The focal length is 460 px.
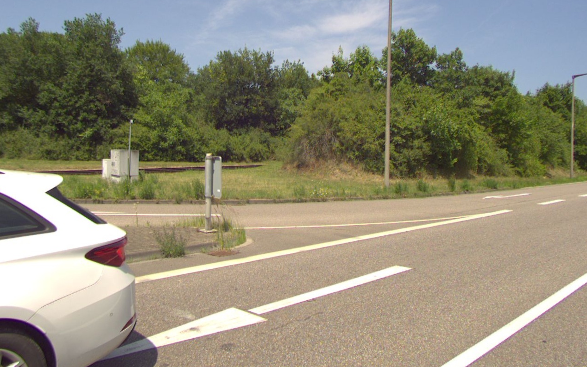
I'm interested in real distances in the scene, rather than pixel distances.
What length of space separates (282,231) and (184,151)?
114ft

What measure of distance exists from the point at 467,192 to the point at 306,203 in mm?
9965

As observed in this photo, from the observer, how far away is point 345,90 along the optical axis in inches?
1221

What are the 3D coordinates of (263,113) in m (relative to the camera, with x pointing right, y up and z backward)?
(-3.71, 8.33, -56.88)

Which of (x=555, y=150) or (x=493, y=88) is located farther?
(x=555, y=150)

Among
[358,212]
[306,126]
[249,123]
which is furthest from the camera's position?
[249,123]

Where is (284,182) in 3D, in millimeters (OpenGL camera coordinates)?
(-475, 42, -21776)

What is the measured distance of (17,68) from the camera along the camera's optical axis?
38429mm

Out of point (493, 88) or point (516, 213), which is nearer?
point (516, 213)

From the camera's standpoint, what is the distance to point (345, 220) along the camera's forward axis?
38.0ft

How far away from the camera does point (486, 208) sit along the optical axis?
1542 centimetres

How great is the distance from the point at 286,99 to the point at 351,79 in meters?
31.2

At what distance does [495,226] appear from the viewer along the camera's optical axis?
11.3m

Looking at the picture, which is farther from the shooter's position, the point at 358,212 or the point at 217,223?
the point at 358,212

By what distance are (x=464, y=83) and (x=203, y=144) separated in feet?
78.2

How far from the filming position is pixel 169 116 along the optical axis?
43.1 m

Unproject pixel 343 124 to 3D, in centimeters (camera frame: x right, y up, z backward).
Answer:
(287, 327, -2701)

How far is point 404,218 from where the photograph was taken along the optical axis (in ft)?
40.2

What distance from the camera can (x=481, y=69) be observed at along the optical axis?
4029 centimetres

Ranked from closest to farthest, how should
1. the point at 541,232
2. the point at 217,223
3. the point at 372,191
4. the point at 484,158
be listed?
the point at 217,223 < the point at 541,232 < the point at 372,191 < the point at 484,158

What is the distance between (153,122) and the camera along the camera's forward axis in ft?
136

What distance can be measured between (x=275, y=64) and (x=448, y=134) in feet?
111

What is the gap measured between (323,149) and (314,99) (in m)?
3.25
